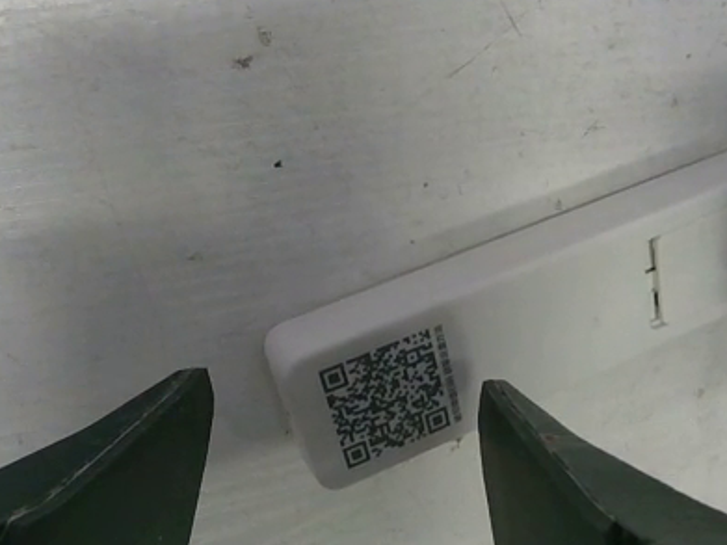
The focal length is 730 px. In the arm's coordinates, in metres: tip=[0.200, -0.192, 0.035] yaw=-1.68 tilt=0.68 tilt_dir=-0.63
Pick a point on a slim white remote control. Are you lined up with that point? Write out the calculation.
Slim white remote control: at (519, 309)
Spot straight below the gripper: (338, 388)
Error right in the picture ≈ 0.041 m
Error up in the picture ≈ 0.013 m
Picture right, in the arm's axes = (cos(yaw), sin(yaw)) = (cos(-1.68), sin(-1.68)) = (-0.109, -0.994)
Picture up, in the arm's axes = (-sin(yaw), cos(yaw)) = (0.994, -0.109)
Move = error right × picture right + error up × picture up = 0.041 × (-0.109, -0.994) + 0.013 × (0.994, -0.109) = (0.008, -0.042) m
Target = tip + move = (0.200, -0.192) + (0.008, -0.042) = (0.208, -0.234) m
Length of the move = √(0.008² + (-0.042)²) = 0.043 m
Lined up (within 0.02 m)? 0.043 ≥ 0.02, so no
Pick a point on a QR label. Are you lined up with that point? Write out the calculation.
QR label: at (389, 393)
Spot straight below the gripper: (338, 388)
Error right in the picture ≈ 0.011 m
Error up in the picture ≈ -0.003 m
Picture right, in the arm's axes = (cos(yaw), sin(yaw)) = (cos(-1.68), sin(-1.68)) = (-0.109, -0.994)
Picture up, in the arm's axes = (-sin(yaw), cos(yaw)) = (0.994, -0.109)
Move = error right × picture right + error up × picture up = 0.011 × (-0.109, -0.994) + (-0.003) × (0.994, -0.109) = (-0.004, -0.011) m
Target = tip + move = (0.200, -0.192) + (-0.004, -0.011) = (0.196, -0.203) m
Length of the move = √((-0.004)² + (-0.011)²) = 0.012 m
Lined up (within 0.02 m)? 0.012 < 0.02, so yes
